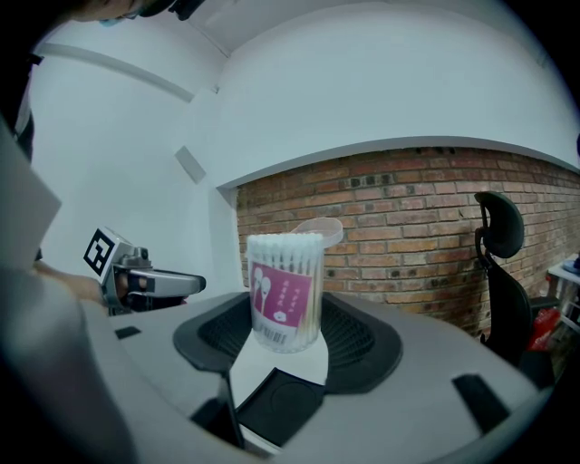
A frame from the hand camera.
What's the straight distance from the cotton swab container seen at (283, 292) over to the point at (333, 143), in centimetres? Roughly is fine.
55 cm.
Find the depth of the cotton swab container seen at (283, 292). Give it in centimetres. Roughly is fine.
7 cm.
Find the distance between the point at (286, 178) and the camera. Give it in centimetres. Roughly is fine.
72 cm.
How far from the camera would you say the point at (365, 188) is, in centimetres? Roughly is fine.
55 cm.
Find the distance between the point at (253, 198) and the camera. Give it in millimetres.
823 mm.
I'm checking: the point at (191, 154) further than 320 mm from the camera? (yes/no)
Yes.
